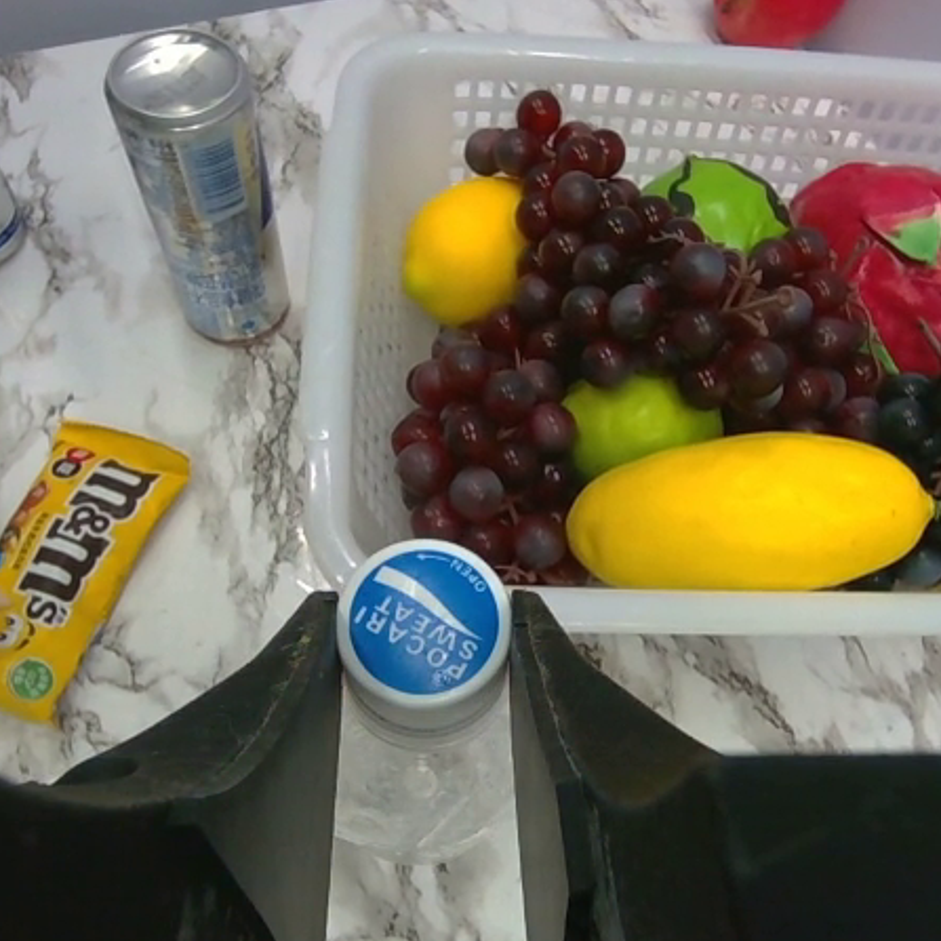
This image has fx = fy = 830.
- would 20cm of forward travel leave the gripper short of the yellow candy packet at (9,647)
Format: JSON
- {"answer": false}
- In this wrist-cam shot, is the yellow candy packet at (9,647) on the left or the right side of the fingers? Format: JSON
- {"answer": "left"}
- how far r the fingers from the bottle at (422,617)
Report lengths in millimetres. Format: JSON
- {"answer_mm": 20}
